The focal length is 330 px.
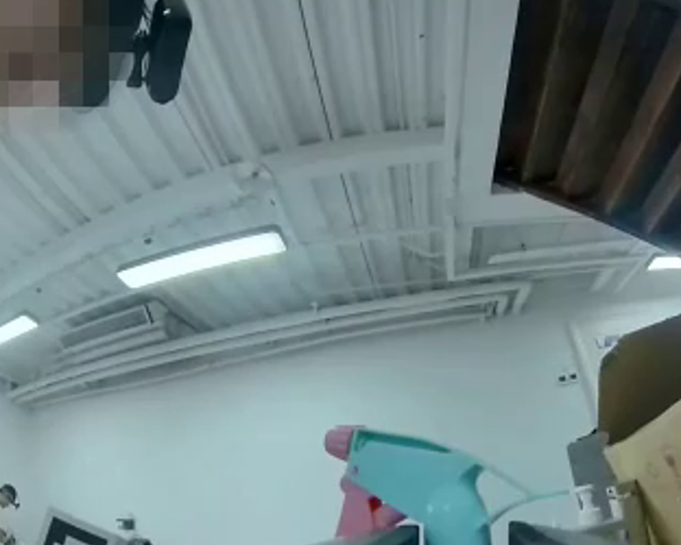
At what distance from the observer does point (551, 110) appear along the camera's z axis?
1.454 meters

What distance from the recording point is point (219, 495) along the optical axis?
2.451 meters

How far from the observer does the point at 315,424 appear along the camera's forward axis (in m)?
2.590

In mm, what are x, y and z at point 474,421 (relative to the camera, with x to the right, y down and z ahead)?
(999, 1146, 2222)

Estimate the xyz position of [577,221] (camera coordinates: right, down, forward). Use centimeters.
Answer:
(174.6, -50.3, 215.4)

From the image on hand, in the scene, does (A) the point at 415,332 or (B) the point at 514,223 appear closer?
(B) the point at 514,223

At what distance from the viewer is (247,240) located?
2041mm

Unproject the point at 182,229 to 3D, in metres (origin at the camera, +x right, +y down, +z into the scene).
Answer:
(-1.100, -0.321, 2.437)

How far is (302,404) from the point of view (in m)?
2.727

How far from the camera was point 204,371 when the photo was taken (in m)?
3.198

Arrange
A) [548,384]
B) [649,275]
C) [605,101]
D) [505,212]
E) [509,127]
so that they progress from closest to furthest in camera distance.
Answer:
[605,101] < [509,127] < [505,212] < [548,384] < [649,275]

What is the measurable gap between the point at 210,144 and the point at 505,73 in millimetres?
1544

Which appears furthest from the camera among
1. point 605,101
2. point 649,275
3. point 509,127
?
point 649,275

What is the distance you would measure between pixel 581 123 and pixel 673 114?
18.12 inches

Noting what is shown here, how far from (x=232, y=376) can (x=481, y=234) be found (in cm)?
249.5

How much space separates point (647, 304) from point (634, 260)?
72.7 centimetres

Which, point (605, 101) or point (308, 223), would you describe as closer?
point (605, 101)

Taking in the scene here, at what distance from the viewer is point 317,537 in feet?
6.694

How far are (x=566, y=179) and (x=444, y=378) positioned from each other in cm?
175.7

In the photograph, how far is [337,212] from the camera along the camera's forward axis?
7.799 feet

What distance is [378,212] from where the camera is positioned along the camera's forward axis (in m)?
2.367

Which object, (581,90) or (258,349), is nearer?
(581,90)

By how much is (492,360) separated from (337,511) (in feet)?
5.798
